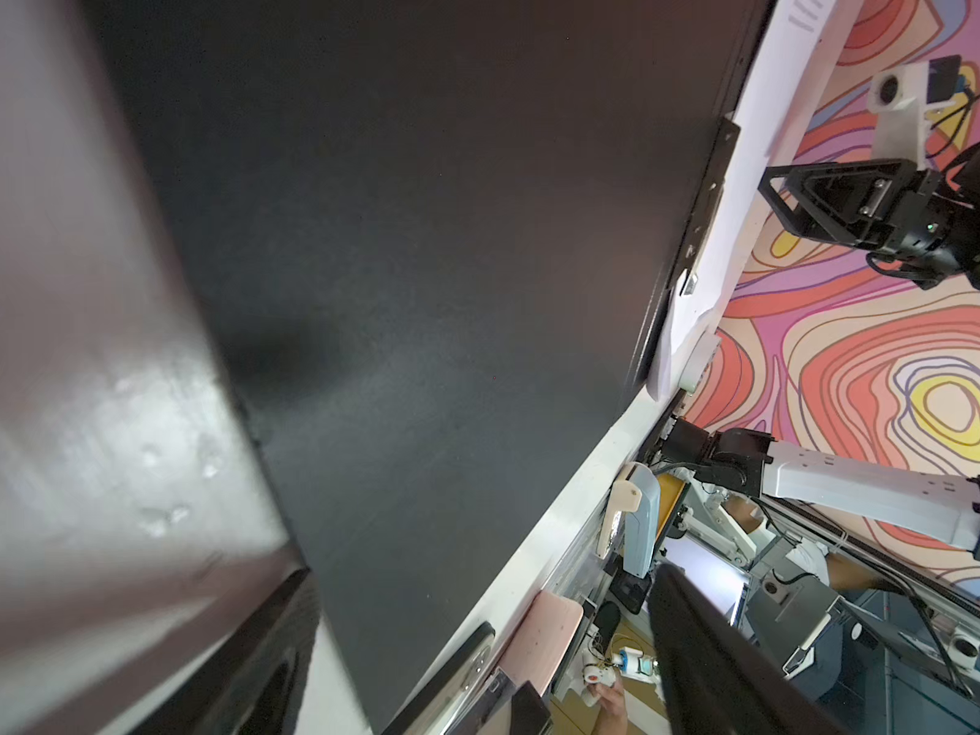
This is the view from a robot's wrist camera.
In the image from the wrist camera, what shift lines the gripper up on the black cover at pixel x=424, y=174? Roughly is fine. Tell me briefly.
The move is 0.01 meters left and 0.08 meters up.
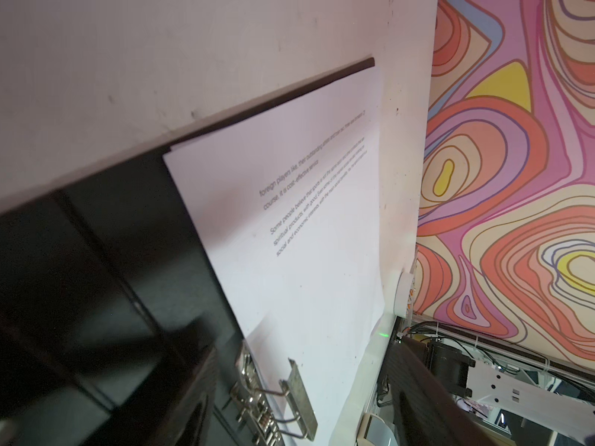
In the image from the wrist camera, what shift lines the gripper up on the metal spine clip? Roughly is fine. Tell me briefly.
The move is 0.02 meters left and 0.05 meters down.
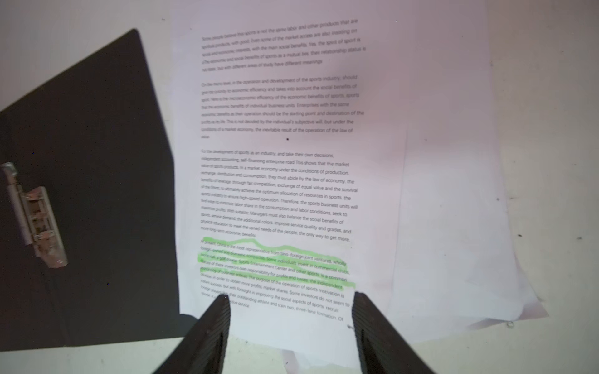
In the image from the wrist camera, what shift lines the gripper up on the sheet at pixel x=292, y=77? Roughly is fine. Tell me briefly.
The move is 0.00 meters right and 0.09 meters up.
